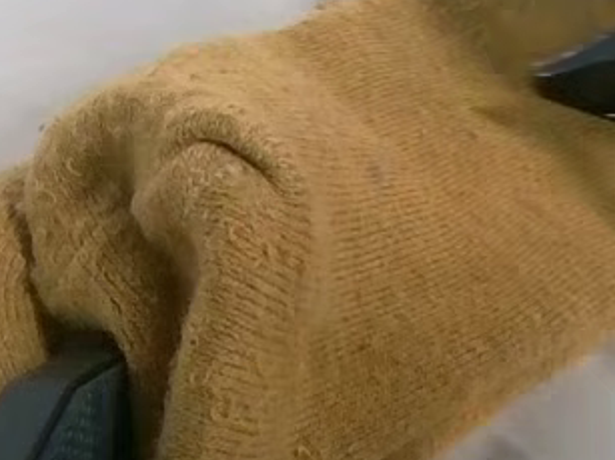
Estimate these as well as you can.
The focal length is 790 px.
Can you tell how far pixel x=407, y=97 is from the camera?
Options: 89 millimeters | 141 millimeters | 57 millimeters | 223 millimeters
141 millimeters

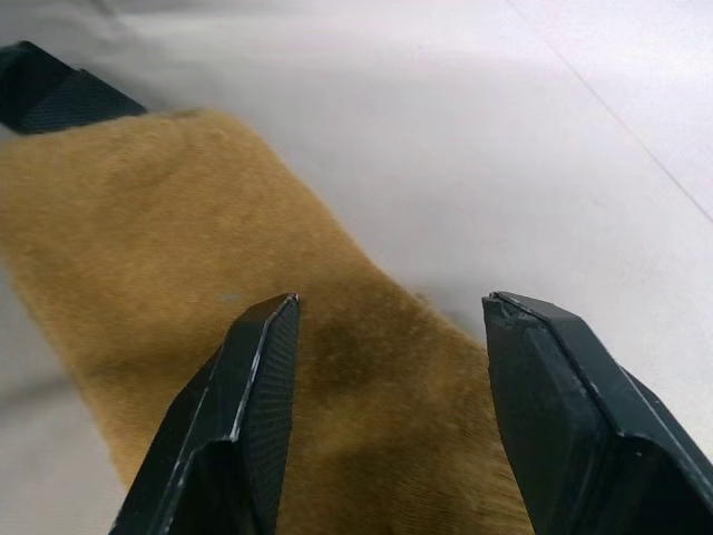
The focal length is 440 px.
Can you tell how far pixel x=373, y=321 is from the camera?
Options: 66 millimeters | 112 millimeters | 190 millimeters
112 millimeters

